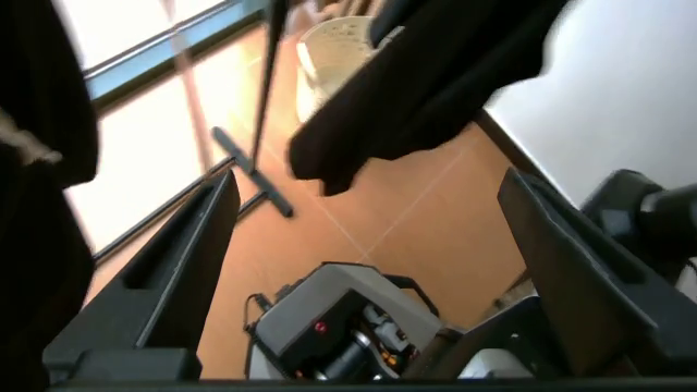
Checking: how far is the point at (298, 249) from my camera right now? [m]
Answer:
~1.196 m.
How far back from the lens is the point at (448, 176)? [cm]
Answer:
~140.9 cm.
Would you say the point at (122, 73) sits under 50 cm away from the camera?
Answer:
Nope.
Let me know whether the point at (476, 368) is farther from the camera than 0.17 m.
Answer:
Yep.
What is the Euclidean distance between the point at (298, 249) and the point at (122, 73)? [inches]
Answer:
~31.9 in.
